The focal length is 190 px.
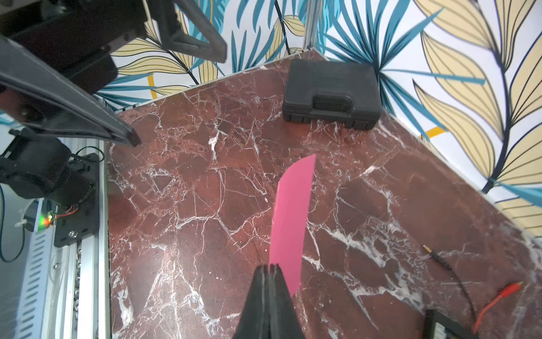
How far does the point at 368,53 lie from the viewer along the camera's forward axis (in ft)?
1.793

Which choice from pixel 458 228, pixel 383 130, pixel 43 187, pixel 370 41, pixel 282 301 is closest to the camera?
pixel 282 301

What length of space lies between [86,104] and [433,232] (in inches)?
19.84

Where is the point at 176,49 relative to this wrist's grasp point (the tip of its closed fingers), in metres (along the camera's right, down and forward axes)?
(-0.083, -0.151, 0.079)

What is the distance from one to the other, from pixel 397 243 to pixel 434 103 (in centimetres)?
32.1

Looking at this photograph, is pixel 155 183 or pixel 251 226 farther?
pixel 155 183

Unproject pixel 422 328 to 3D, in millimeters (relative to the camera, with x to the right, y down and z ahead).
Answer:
(236, 227, 287)

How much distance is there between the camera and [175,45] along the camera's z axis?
173 mm

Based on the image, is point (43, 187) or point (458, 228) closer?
point (43, 187)

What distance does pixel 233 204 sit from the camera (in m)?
0.397

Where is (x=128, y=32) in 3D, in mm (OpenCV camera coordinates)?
(-119, -108, 164)

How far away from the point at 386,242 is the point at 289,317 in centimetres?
36.8

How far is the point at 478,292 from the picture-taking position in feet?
1.009

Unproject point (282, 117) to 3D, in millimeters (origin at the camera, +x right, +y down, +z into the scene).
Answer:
(46, -126, 522)

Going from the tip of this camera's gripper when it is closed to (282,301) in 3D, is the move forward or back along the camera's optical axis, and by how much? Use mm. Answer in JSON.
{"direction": "back", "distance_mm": 25}

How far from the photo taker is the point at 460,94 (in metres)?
0.394

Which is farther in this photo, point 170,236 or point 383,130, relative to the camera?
point 383,130

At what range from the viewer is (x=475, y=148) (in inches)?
15.83

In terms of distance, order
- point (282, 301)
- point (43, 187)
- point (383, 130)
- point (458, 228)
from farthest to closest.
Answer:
1. point (383, 130)
2. point (458, 228)
3. point (43, 187)
4. point (282, 301)

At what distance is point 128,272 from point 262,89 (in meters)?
0.526

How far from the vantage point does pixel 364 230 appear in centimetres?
36.2

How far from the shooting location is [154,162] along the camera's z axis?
0.459 m

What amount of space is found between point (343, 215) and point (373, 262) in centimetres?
8.6

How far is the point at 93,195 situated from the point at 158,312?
0.888ft

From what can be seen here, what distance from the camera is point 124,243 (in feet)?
1.195

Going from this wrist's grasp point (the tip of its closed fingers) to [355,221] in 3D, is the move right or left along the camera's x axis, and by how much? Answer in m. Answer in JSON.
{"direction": "right", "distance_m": 0.174}

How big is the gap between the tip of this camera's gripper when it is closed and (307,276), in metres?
0.272
